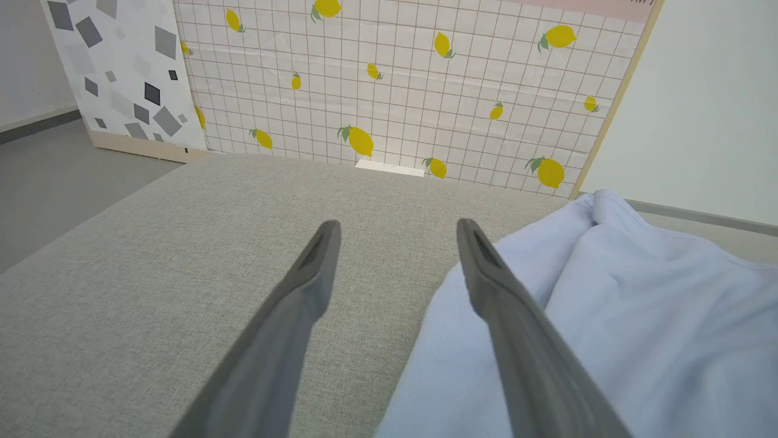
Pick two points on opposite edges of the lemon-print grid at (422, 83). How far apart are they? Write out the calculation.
True size ≈ 121.7 cm
Edge pixels: (194, 54), (609, 108)
Size in the image = √((609 - 194)² + (108 - 54)²) = 418 px
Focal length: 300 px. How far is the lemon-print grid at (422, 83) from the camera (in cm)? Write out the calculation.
Distance from the camera = focal length · true size / size in the image = 300 · 121.7 / 418 = 87.3 cm
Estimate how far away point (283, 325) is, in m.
0.068
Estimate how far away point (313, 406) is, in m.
0.170
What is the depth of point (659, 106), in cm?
88.3
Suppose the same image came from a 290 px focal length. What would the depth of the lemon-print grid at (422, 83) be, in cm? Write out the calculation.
Distance from the camera = focal length · true size / size in the image = 290 · 121.7 / 418 = 84.4 cm
